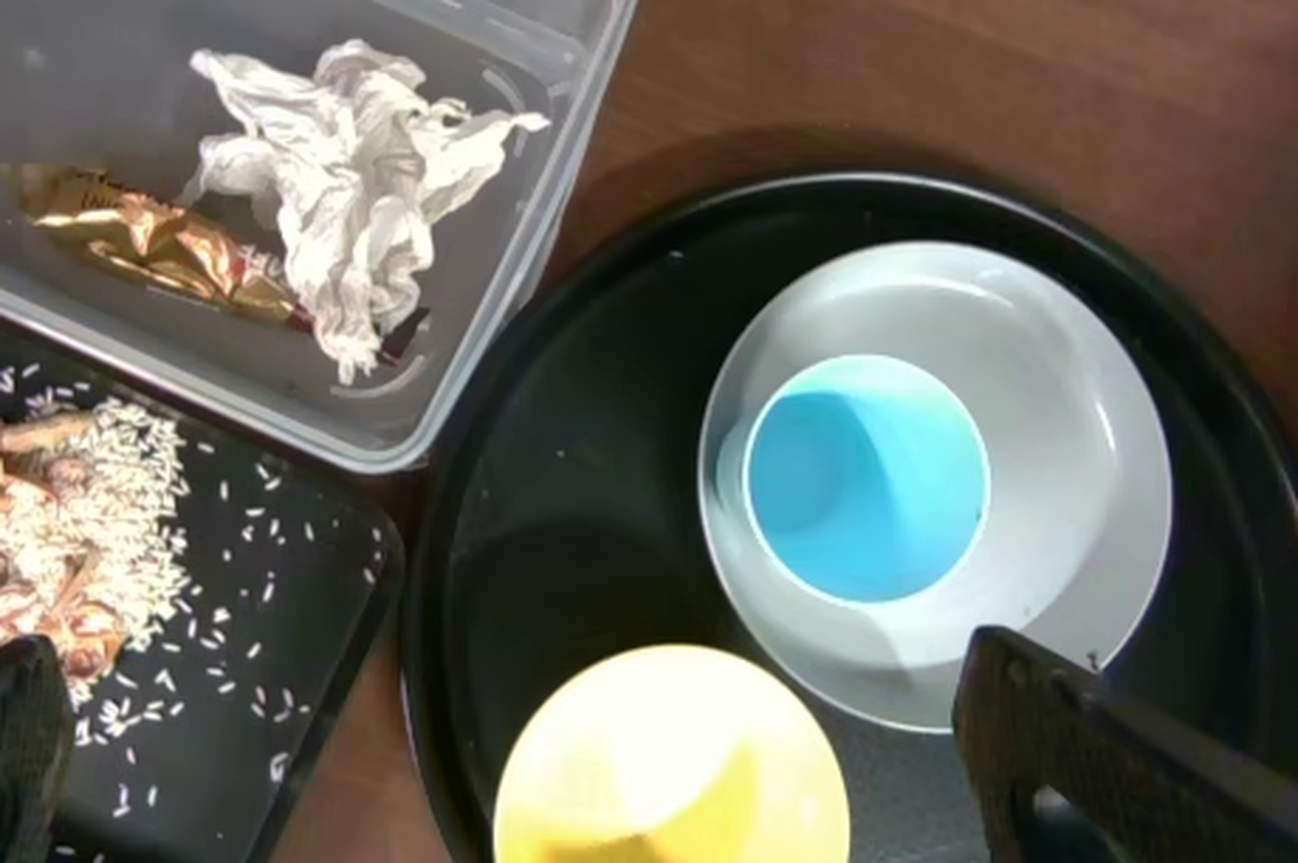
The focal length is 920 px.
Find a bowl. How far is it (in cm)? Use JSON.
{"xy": [949, 308], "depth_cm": 37.7}
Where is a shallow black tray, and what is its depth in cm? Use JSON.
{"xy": [560, 565], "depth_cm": 36.1}
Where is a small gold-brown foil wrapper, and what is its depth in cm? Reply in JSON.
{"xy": [134, 232], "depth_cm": 33.9}
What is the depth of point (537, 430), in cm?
36.6
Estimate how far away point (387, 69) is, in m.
0.353
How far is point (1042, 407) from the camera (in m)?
0.374
